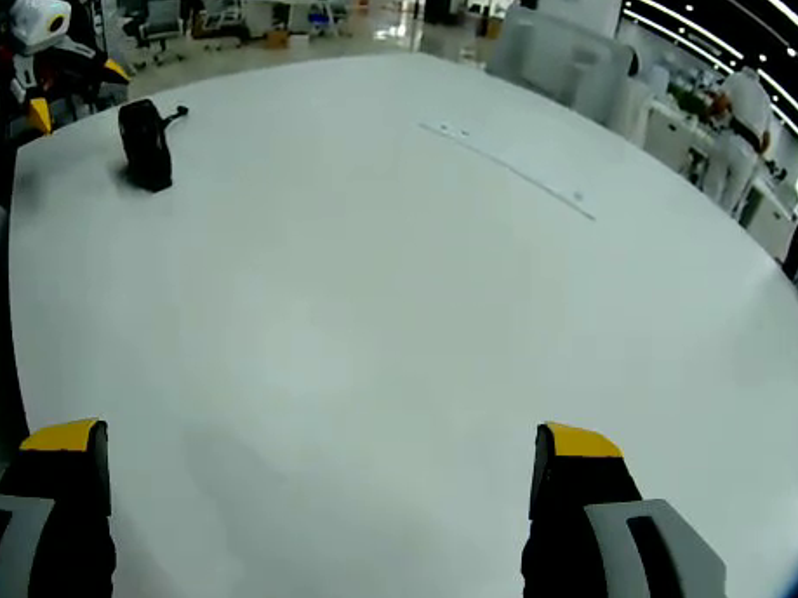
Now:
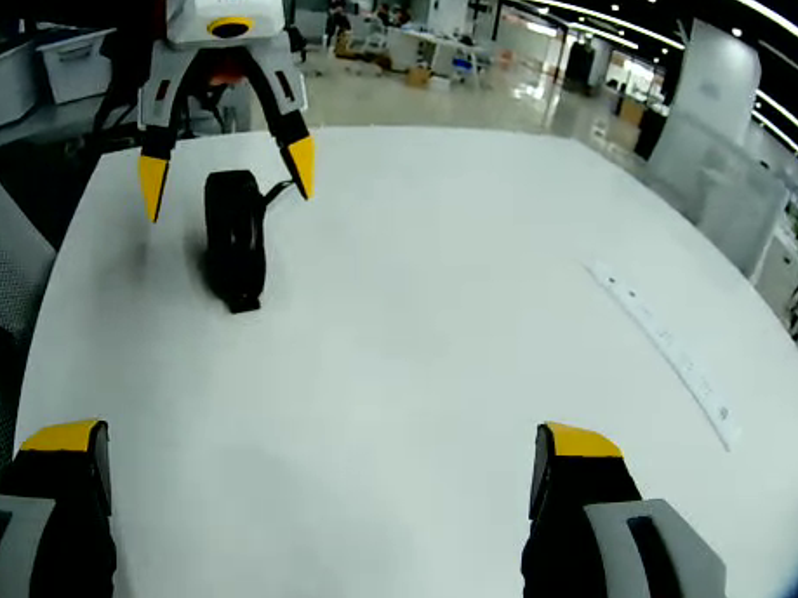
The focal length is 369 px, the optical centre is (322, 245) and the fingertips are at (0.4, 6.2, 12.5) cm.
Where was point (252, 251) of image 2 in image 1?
[160, 149]
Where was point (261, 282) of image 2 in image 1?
[170, 170]
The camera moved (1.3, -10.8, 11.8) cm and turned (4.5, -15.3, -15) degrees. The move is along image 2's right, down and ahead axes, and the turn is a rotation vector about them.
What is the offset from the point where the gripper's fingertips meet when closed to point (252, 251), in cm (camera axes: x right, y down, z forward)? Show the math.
Same point in image 1: (160, 149)
Lens distortion: too large to triangulate
Depth by eye ≈ 28.0 cm
Right of the camera = (x - centre x) * depth / focal length = (252 - 322) * 28.0 / 369 = -5.3 cm
Down from the camera = (y - centre y) * depth / focal length = (251 - 245) * 28.0 / 369 = 0.5 cm
Offset = (right, down, depth) - fingertips = (-5.3, 0.5, 28.0) - (0.4, 6.2, 12.5) = (-5.7, -5.7, 15.5) cm
Between the fingers? no
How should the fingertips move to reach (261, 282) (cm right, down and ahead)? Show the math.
Same point in image 1: (170, 170)
Lens distortion: too large to triangulate
Depth by eye ≈ 28.5 cm
Right of the camera = (x - centre x) * depth / focal length = (261 - 322) * 28.5 / 369 = -4.7 cm
Down from the camera = (y - centre y) * depth / focal length = (282 - 245) * 28.5 / 369 = 2.9 cm
Offset = (right, down, depth) - fingertips = (-4.7, 2.9, 28.5) - (0.4, 6.2, 12.5) = (-5.1, -3.3, 16.0) cm
Between the fingers? no
